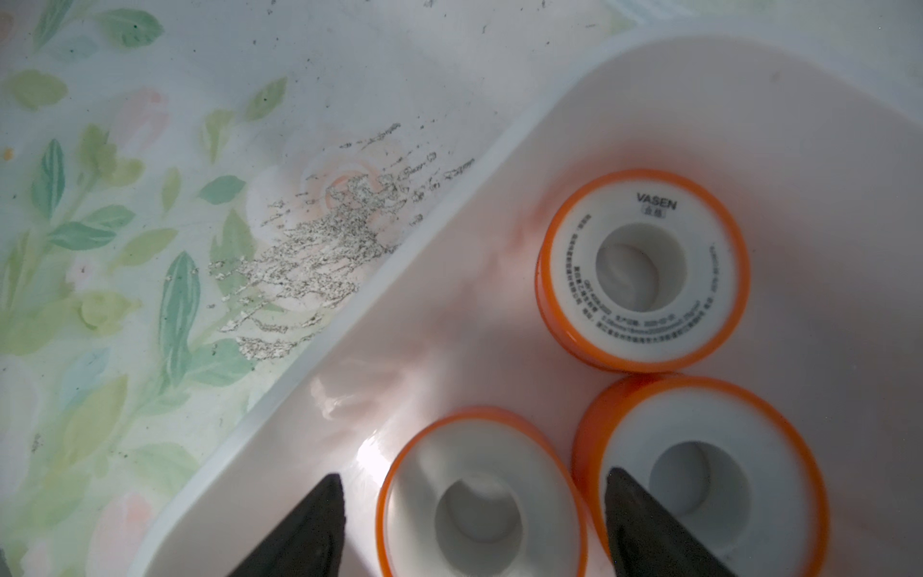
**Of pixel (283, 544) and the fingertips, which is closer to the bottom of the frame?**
Pixel (283, 544) is closer to the bottom edge than the fingertips.

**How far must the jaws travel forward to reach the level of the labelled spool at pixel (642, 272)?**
The along-axis distance from the fingertips to the labelled spool at pixel (642, 272) works out to 6.5 cm.

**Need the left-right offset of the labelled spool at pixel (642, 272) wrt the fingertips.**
Lining my fingers up with the labelled spool at pixel (642, 272) takes a sideways move of 7.3 cm to the right.

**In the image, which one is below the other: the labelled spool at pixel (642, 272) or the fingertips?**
In the image, the fingertips are below the labelled spool at pixel (642, 272).

